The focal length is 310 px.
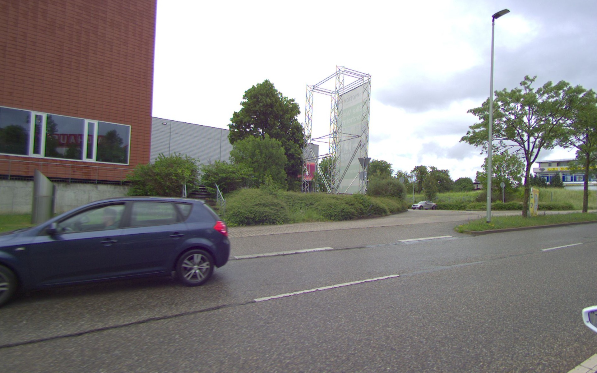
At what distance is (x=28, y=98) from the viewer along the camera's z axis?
17.5 m

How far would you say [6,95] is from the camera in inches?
668

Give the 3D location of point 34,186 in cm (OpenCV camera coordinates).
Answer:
(-1425, -14, 1636)

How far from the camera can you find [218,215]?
6.66 metres

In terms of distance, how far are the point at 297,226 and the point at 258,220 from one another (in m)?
7.10

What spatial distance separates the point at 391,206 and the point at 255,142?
10.8 metres

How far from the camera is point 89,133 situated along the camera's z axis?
76.8ft

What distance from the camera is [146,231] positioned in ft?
16.1

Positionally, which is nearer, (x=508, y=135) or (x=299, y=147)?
(x=508, y=135)

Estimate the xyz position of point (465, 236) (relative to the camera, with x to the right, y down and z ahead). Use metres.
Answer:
(6.08, 1.69, 11.35)

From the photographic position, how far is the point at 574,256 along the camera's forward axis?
24.5 feet

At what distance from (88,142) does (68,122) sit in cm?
637

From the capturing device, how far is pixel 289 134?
27763 mm

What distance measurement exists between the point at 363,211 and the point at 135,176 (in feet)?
42.4

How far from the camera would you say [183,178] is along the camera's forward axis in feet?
53.5

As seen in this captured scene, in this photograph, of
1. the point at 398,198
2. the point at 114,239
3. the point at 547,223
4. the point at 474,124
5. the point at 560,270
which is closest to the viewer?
the point at 114,239

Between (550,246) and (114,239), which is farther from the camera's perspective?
(550,246)

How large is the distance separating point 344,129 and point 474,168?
24232 millimetres

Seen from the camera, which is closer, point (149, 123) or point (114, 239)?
point (114, 239)

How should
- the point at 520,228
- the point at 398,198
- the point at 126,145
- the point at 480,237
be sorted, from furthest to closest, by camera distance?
the point at 398,198 → the point at 126,145 → the point at 520,228 → the point at 480,237

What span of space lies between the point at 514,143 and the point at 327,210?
42.3 ft

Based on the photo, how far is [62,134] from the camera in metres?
31.4

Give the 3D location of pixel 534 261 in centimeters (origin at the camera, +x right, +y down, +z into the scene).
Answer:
(547, 163, 717)
